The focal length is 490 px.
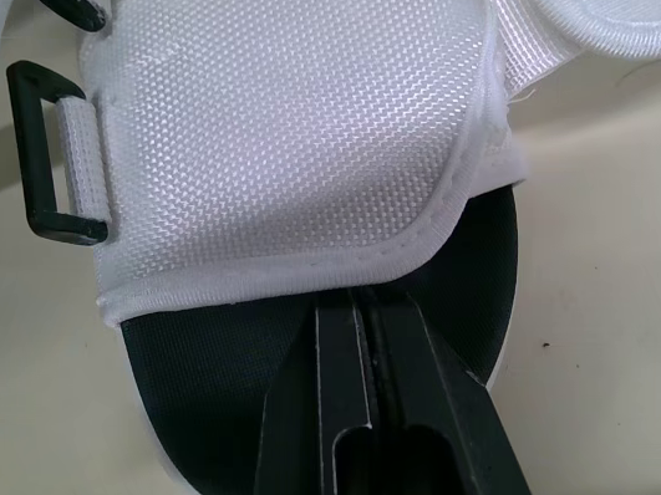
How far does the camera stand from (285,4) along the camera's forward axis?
97 millimetres

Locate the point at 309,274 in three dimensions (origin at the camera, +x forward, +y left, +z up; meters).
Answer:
(0.087, 0.004, -0.005)

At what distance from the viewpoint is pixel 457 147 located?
8.7 centimetres

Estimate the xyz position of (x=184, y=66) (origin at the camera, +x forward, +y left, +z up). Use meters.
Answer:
(0.097, 0.029, 0.036)

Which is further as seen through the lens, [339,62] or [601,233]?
[601,233]

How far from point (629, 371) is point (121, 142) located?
0.396ft

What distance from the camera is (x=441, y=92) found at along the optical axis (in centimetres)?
8.9

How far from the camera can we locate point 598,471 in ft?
0.335

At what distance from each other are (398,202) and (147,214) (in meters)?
0.048

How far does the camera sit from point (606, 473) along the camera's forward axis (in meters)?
0.102

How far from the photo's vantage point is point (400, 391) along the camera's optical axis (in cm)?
6.4

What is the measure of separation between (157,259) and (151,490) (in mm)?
51

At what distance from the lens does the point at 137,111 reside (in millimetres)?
97

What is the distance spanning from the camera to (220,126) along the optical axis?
93 millimetres

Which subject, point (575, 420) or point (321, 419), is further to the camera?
point (575, 420)

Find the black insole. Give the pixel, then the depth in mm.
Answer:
(224, 370), 98 mm

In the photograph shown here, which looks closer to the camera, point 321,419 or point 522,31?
point 321,419

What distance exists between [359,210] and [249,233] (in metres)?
0.020
